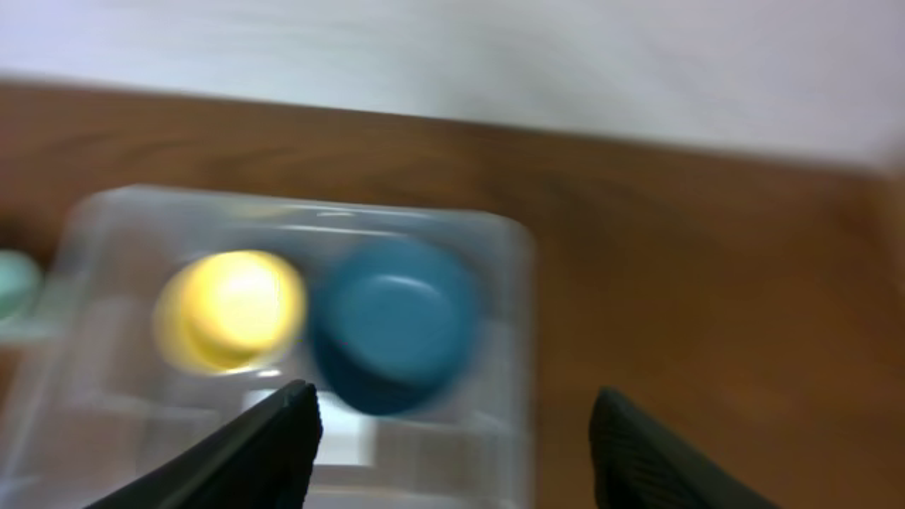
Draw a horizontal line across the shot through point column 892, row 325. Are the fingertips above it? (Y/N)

N

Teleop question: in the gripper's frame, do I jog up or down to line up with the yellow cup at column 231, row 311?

down

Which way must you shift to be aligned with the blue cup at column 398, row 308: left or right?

left

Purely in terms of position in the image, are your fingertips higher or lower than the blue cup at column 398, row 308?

lower

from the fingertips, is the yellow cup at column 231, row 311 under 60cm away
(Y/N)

Y

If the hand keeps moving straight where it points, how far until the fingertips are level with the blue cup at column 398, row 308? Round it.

35cm

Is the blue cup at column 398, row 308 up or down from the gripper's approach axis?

down

